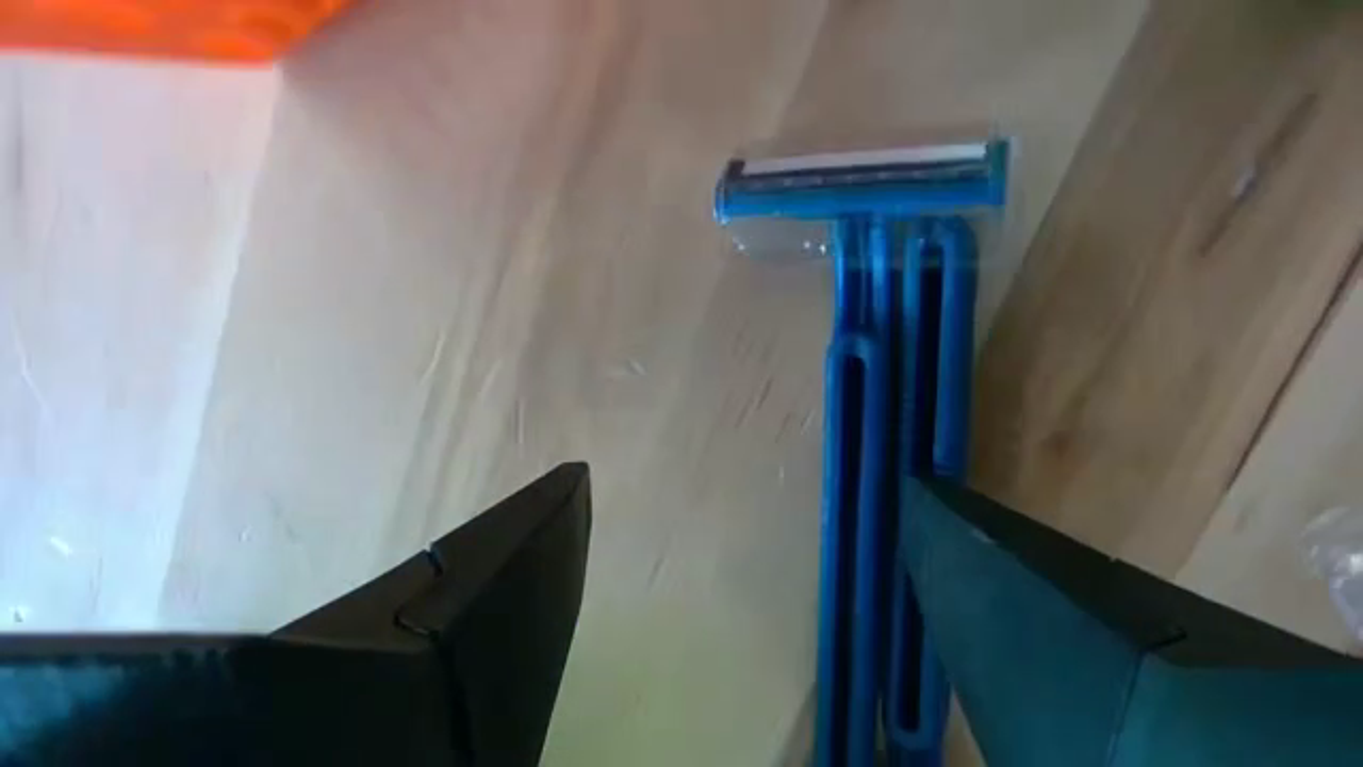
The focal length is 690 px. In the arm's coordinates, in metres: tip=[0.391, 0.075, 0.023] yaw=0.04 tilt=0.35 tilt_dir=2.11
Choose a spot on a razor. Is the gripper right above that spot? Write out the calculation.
Razor: at (882, 427)
Going straight down, the gripper lands at: (754, 498)
Gap right in the image ≈ 0.021 m
Gap up in the image ≈ 0.013 m
Image right, in the arm's axes = (cos(yaw), sin(yaw)) = (cos(0.04), sin(0.04)) = (0.999, 0.040)
Image up, in the arm's axes = (-sin(yaw), cos(yaw)) = (-0.040, 0.999)
Move = gap right × image right + gap up × image up = 0.021 × (0.999, 0.040) + 0.013 × (-0.040, 0.999) = (0.020, 0.014) m
New position = tip + move = (0.391, 0.075) + (0.020, 0.014) = (0.411, 0.089) m
Distance to move = √(0.020² + 0.014²) = 0.024 m
Lined up (within 0.02 m)? 0.024 ≥ 0.02, so no
